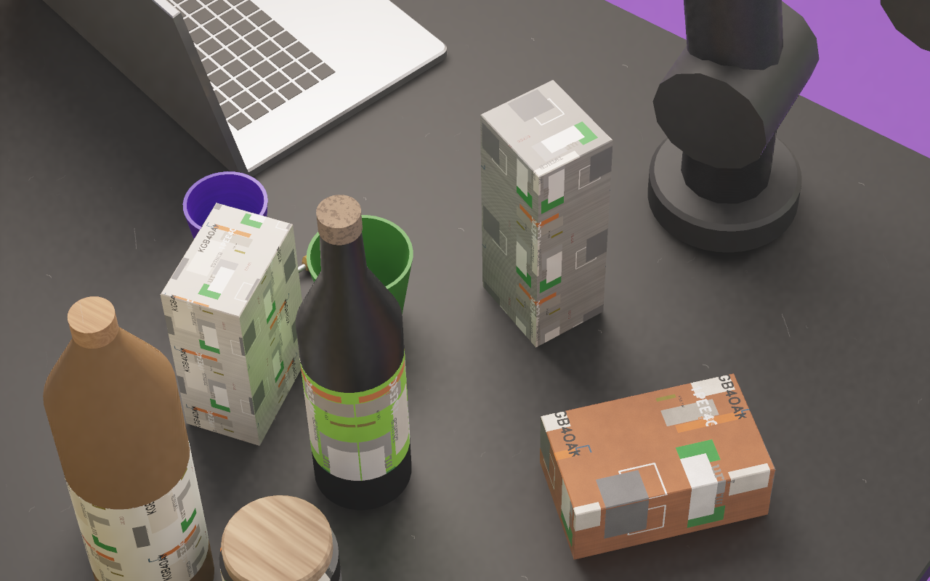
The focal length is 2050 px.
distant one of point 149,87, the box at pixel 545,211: point 149,87
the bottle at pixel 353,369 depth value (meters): 1.44
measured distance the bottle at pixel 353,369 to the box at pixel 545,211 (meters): 0.21
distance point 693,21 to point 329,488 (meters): 0.46
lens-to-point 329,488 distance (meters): 1.56
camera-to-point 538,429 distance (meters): 1.62
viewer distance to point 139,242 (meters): 1.75
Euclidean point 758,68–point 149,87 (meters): 0.56
